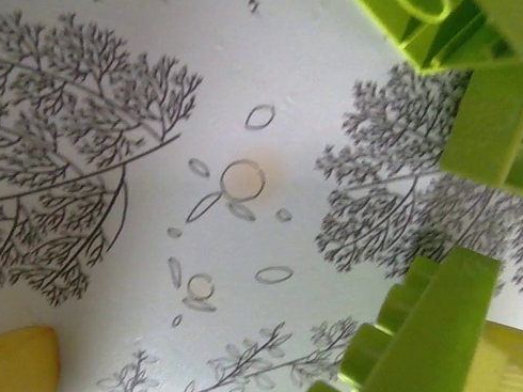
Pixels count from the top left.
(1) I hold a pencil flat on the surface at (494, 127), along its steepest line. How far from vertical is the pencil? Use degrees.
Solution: 9
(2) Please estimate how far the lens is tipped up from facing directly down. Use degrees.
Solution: 14
